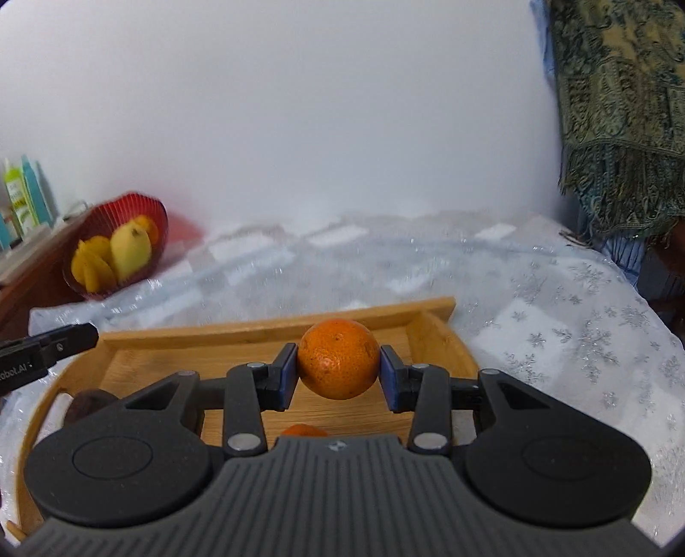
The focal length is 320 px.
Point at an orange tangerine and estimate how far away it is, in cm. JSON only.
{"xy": [338, 364], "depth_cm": 12.0}
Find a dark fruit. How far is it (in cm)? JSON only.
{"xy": [87, 405], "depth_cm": 16.5}
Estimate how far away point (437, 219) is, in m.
0.501
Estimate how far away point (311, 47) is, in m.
0.410
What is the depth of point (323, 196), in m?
0.553
